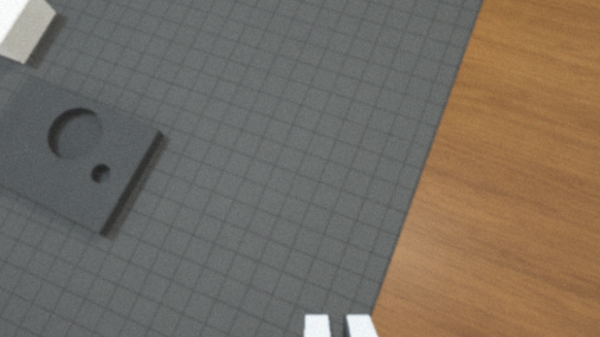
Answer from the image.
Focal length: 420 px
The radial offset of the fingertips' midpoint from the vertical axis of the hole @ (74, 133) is 7.3 inches.
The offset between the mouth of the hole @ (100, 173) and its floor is 0.2 inches.
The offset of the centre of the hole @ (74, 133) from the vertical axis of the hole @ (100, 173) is 1.3 inches.
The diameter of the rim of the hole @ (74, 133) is 1.3 inches.
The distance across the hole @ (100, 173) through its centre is 0.5 inches.
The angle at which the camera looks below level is 70 deg.
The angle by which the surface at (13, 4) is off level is 1 deg.
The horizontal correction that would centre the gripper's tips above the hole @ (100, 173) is 6.1 inches.
